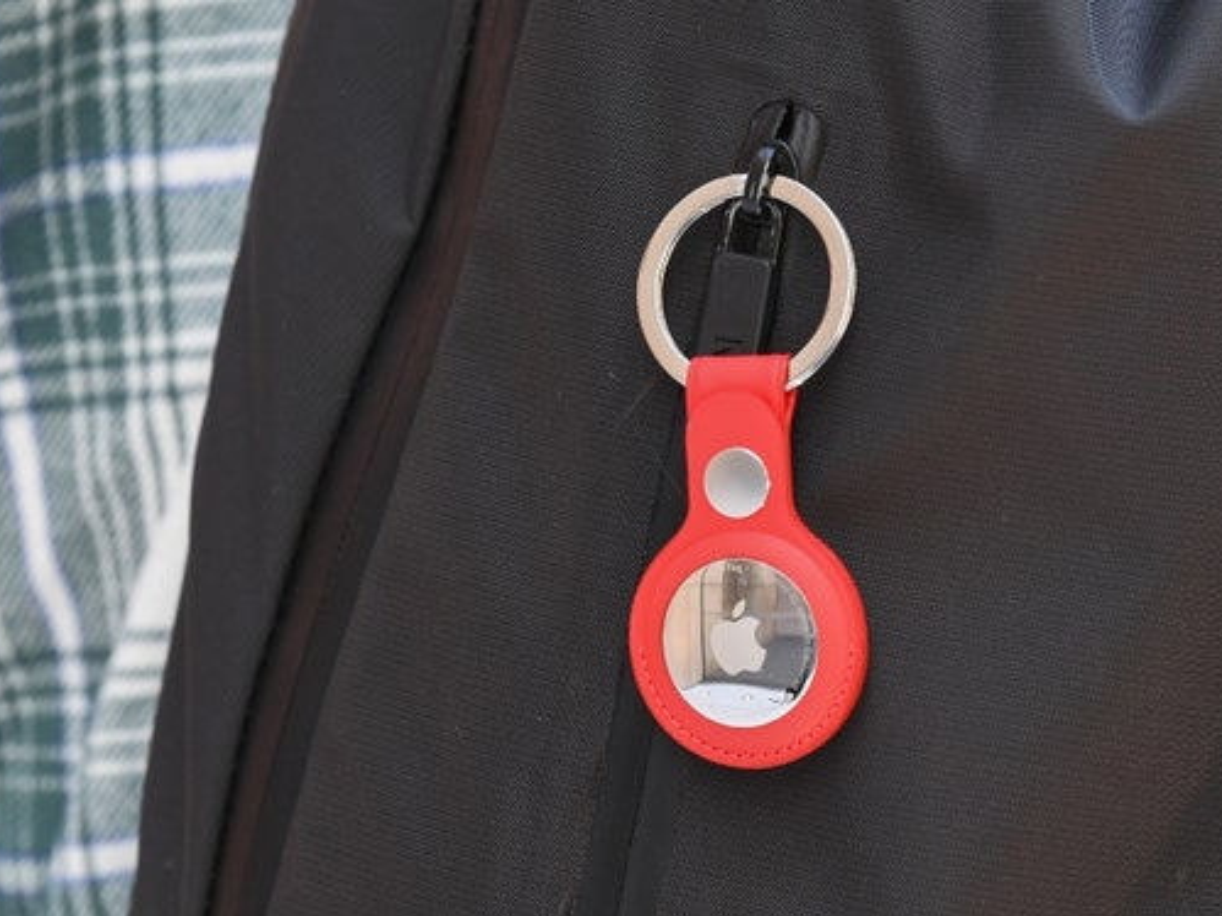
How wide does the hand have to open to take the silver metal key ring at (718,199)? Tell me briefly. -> Somewhere near 37 mm.
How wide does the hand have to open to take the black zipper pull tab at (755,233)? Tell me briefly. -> Somewhere near 11 mm.
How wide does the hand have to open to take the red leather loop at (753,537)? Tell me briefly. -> Somewhere near 35 mm.
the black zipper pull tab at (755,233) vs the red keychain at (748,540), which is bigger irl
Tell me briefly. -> It's the red keychain.
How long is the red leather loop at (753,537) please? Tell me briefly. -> Maybe 70 mm.
